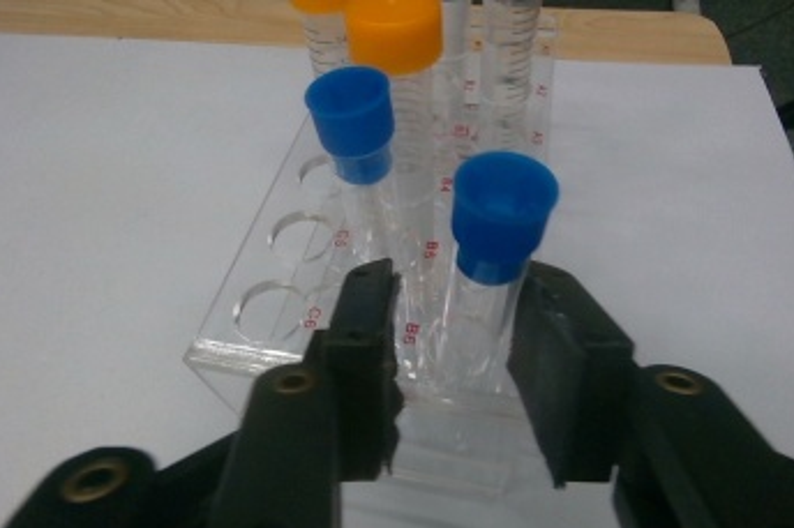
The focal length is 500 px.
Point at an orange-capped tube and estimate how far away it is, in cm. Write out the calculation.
Position in the image: (398, 44)
Opposite edges: (347, 38), (442, 38)
Size in the image = 442 - 347 = 95 px
True size ≈ 2.0 cm
Distance = focal length · true size / size in the image = 500 · 2.0 / 95 = 10.5 cm
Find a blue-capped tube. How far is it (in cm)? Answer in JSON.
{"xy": [488, 266], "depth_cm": 7.9}
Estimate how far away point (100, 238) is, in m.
0.24
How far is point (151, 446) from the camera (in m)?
0.18
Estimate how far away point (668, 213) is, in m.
0.22
